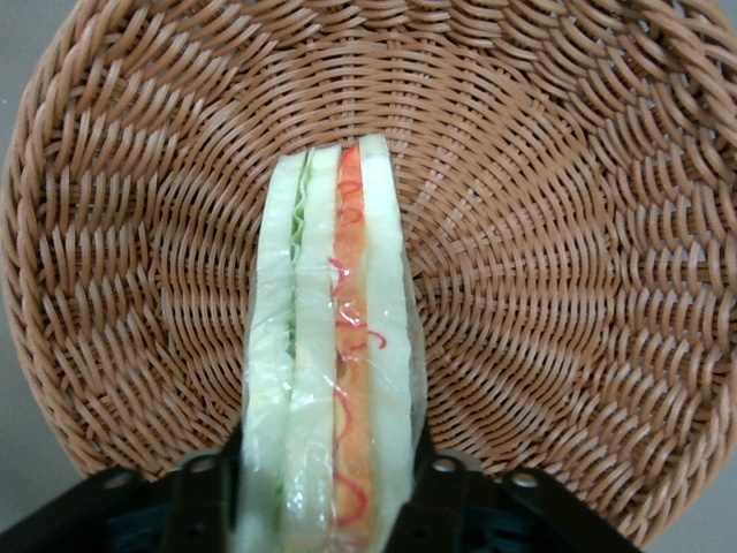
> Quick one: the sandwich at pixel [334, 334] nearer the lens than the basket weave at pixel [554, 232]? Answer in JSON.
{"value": true}
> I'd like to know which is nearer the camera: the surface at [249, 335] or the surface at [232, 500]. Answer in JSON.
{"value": "surface at [232, 500]"}
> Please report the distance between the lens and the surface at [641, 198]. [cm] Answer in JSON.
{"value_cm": 18.1}
